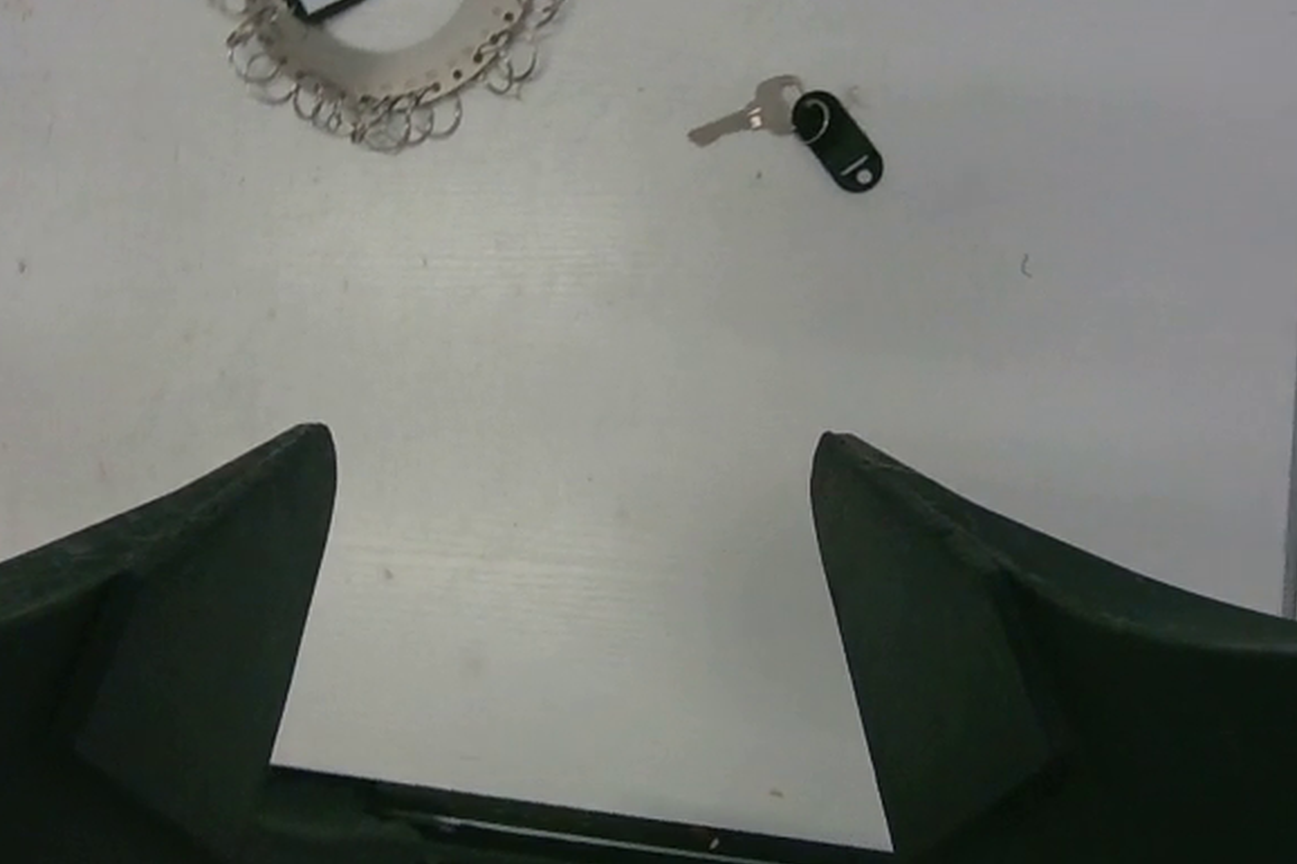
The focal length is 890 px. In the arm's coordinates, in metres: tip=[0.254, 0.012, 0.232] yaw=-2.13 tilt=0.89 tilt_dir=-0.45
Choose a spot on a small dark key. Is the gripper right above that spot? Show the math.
Small dark key: pixel (831, 133)
Spot straight below the gripper: (654, 382)
Offset right in the image ≈ 0.074 m
Offset up in the image ≈ 0.106 m
Image right, in the arm's axes = (cos(yaw), sin(yaw)) = (cos(-2.13), sin(-2.13)) = (-0.531, -0.848)
Image up, in the arm's axes = (-sin(yaw), cos(yaw)) = (0.848, -0.531)
Move = offset right × image right + offset up × image up = 0.074 × (-0.531, -0.848) + 0.106 × (0.848, -0.531) = (0.051, -0.119) m
Target = tip + move = (0.254, 0.012) + (0.051, -0.119) = (0.305, -0.107) m
Length of the move = √(0.051² + (-0.119)²) = 0.129 m
Lined up (within 0.02 m)? 0.129 ≥ 0.02, so no
